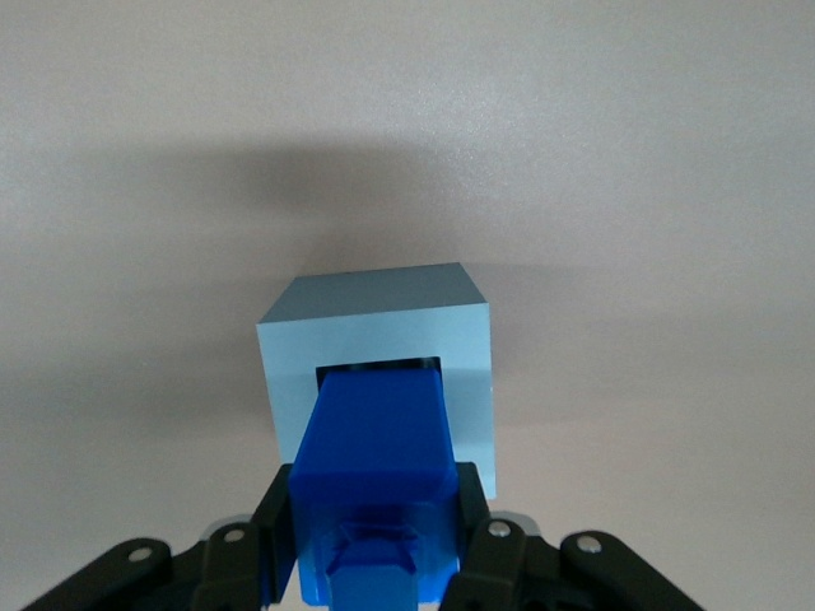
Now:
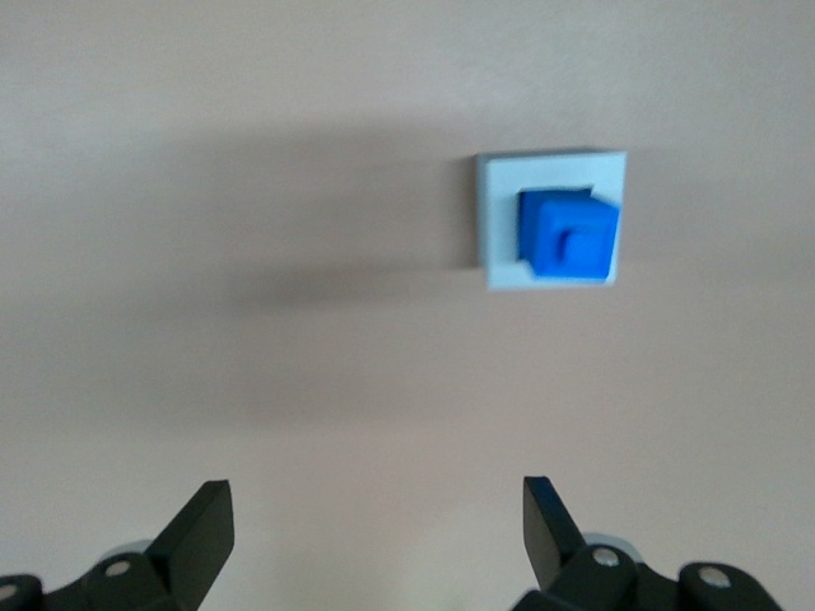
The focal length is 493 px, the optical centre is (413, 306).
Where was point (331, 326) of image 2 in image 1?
[84, 521]
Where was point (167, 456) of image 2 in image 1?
out of view
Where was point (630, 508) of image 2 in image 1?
out of view
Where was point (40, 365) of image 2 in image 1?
out of view
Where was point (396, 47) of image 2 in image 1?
[150, 123]
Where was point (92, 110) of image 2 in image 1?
out of view
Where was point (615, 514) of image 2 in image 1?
out of view
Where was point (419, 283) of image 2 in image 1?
[214, 461]
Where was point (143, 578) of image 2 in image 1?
on the gripper
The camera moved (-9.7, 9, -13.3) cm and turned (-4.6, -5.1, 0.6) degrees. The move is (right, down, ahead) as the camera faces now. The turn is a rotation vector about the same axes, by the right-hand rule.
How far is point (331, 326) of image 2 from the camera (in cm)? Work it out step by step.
In image 1: (84, 521)
Lens distortion: small
With the camera's turn undone = (84, 521) rotated by (4.6, 5.1, -0.6) degrees = (154, 469)
Parallax in x = 154 - 331 = -177 px
Pixels from centre = 154 - 413 = -259 px
Depth = (focal length × move right - pixels from centre × move ahead) / parallax = (493 × (-9.7) - (-259) × (-13.3)) / (-177) = (-4782.1 - 3444.7) / (-177) = -8226.8 / (-177) = 46.5 cm
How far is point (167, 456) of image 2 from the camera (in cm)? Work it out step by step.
In image 1: out of view, so can't triangulate
Estimated depth ≈ 51.3 cm
